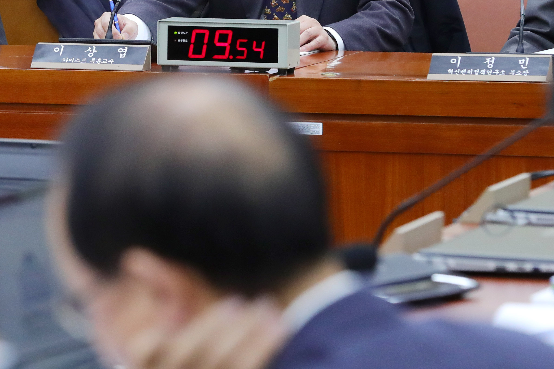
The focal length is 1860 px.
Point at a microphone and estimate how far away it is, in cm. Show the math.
Location: (453, 177)
Opposite edges: (374, 237), (548, 114)
Size in the image = sqrt((548 - 374)^2 + (237 - 114)^2) = 213 px
Real size ≈ 25.9 cm
Distance from the camera = focal length * real size / size in the image = 1860 * 25.9 / 213 = 226.2 cm
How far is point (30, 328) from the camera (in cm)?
189.6
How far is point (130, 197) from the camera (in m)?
1.683
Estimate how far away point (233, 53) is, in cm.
307.8
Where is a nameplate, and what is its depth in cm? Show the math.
Location: (491, 67)
Opposite edges: (431, 66), (550, 68)
Size in the image = sqrt((550 - 431)^2 + (68 - 66)^2) = 119 px
Real size ≈ 19.2 cm
Distance from the camera = focal length * real size / size in the image = 1860 * 19.2 / 119 = 300.1 cm
